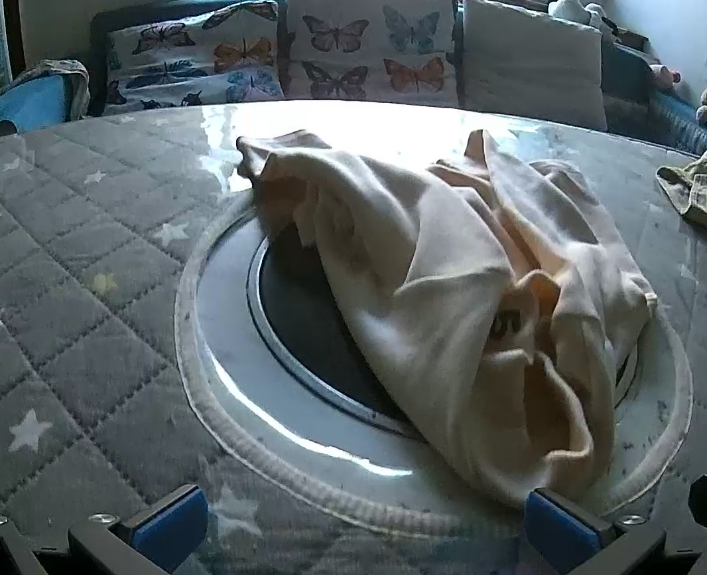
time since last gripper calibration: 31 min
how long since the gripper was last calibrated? 31 minutes
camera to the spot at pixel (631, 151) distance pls 570 mm
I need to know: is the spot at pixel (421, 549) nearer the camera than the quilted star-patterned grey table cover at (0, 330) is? Yep
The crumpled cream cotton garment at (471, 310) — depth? 214 mm
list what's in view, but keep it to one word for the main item garment
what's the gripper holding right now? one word nothing
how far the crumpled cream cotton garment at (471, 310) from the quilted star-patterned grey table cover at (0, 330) 259 mm
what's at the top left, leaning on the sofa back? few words cushion with butterfly print
